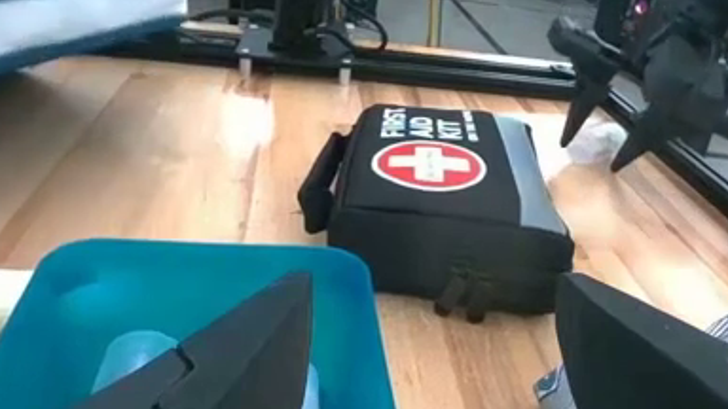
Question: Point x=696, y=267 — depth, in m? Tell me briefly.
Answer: Point x=696, y=267 appears at a camera distance of 0.423 m.

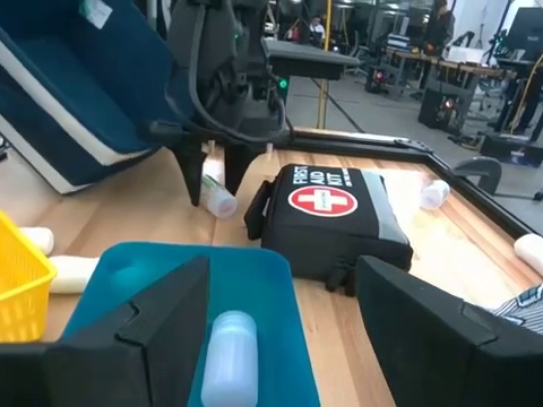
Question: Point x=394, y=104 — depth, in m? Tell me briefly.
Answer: Point x=394, y=104 appears at a camera distance of 5.495 m.

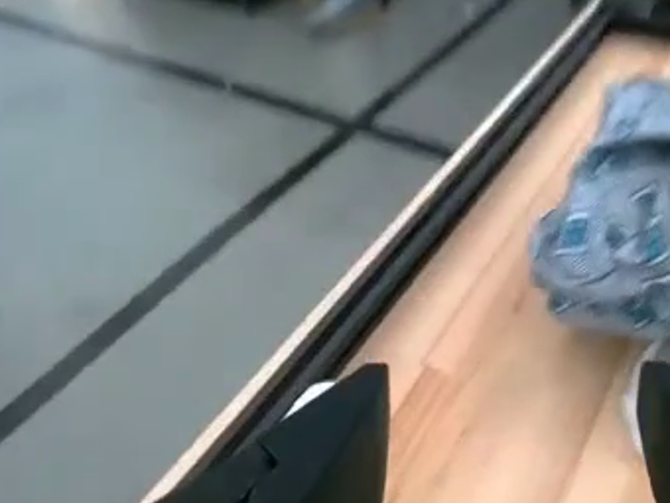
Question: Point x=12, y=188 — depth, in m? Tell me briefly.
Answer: Point x=12, y=188 appears at a camera distance of 2.068 m.

